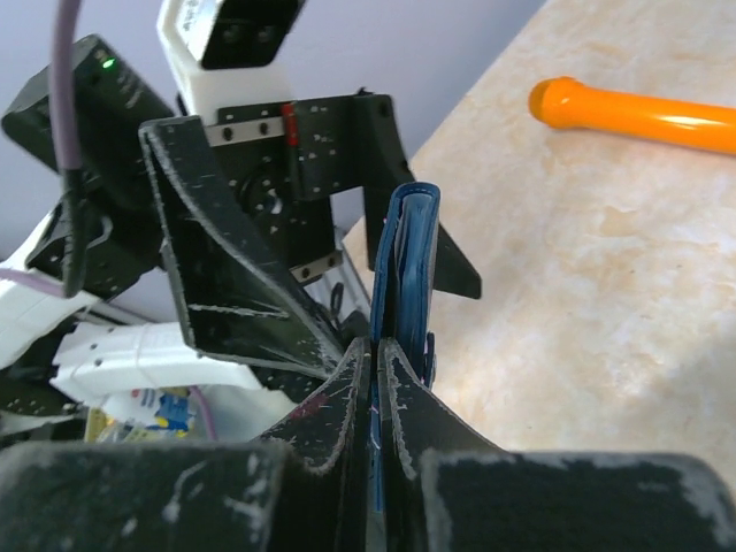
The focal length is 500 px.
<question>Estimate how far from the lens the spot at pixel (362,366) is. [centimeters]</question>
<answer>11.6cm</answer>
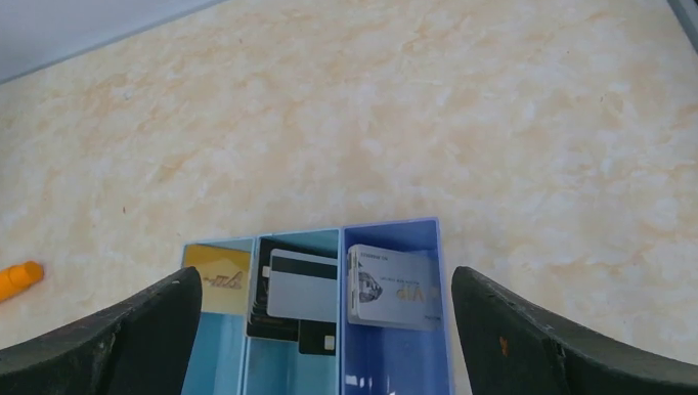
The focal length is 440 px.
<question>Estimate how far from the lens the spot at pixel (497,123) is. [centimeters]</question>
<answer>42.6cm</answer>
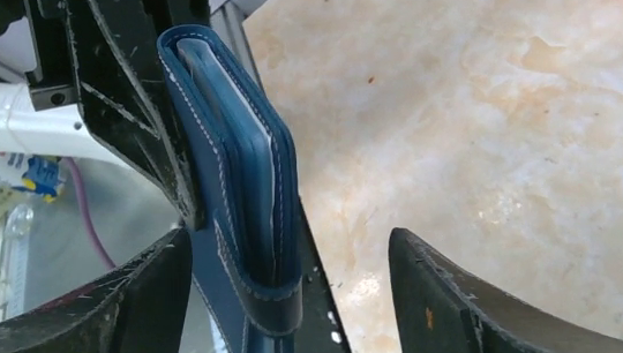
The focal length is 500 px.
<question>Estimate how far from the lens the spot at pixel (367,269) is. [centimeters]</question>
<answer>41.5cm</answer>
